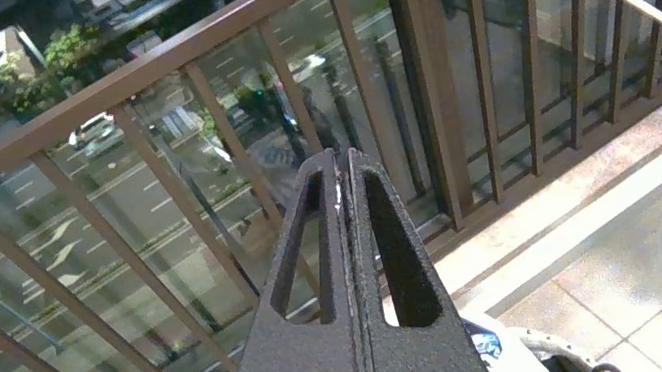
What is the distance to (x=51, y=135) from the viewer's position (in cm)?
73.2

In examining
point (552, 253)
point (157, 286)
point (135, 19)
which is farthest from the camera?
point (552, 253)

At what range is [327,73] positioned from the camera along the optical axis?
0.963m

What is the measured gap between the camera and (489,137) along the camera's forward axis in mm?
1232

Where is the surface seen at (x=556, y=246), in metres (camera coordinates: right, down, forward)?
(0.617, 0.167, 1.504)

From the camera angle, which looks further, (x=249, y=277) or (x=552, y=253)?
(x=552, y=253)

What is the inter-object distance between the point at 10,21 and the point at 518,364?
1018 millimetres

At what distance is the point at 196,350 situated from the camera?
1.194 metres

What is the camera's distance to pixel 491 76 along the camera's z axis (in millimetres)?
1138

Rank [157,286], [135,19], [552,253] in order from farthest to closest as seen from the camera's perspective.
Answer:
1. [552,253]
2. [157,286]
3. [135,19]

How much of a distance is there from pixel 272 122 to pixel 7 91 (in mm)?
427

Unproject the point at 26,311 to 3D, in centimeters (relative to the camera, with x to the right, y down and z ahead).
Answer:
(-55.1, 22.7, 91.4)

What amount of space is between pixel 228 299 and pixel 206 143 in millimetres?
402

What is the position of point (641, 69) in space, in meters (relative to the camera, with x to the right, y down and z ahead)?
(0.790, -0.299, 1.412)

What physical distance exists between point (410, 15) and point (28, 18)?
2.044 ft

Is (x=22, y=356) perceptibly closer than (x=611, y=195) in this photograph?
Yes

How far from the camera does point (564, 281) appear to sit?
1.518 m

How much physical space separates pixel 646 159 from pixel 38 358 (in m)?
1.508

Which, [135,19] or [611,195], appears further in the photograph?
[611,195]

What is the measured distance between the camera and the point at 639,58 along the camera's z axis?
138.5 cm

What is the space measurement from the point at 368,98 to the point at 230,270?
44.5 centimetres

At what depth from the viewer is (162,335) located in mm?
1116

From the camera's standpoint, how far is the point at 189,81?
837 millimetres
